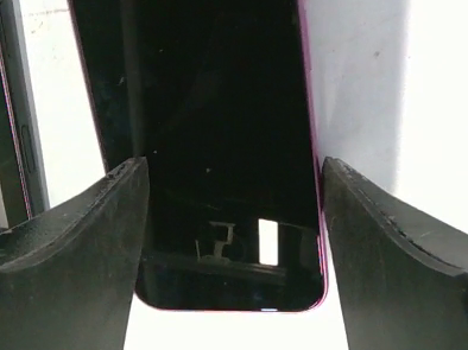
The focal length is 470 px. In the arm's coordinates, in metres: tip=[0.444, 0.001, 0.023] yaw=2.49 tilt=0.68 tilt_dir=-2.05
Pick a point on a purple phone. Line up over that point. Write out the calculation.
Purple phone: at (197, 40)
Going straight down, the gripper lands at: (234, 166)
Gap right in the image ≈ -0.010 m
Gap up in the image ≈ 0.040 m
Image right, in the arm's axes = (cos(yaw), sin(yaw)) = (cos(2.49), sin(2.49)) = (-0.795, 0.606)
Image up, in the arm's axes = (-sin(yaw), cos(yaw)) = (-0.606, -0.795)
Move = gap right × image right + gap up × image up = -0.010 × (-0.795, 0.606) + 0.040 × (-0.606, -0.795) = (-0.016, -0.038) m
Target = tip + move = (0.444, 0.001) + (-0.016, -0.038) = (0.428, -0.037) m
Distance to move = √((-0.016)² + (-0.038)²) = 0.041 m
Lined up already (within 0.02 m)? 0.041 ≥ 0.02, so no
